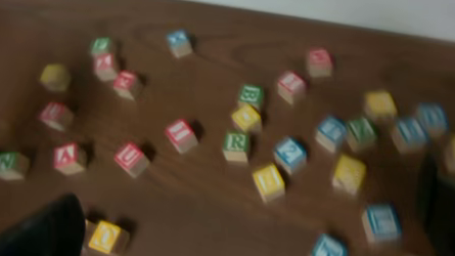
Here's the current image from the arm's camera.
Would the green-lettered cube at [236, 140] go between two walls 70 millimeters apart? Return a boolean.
true
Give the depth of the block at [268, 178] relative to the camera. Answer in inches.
roughly 15.9 inches
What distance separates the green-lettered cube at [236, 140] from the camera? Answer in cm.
roughly 43.6 centimeters
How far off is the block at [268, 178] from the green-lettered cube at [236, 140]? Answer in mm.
roughly 65 millimeters
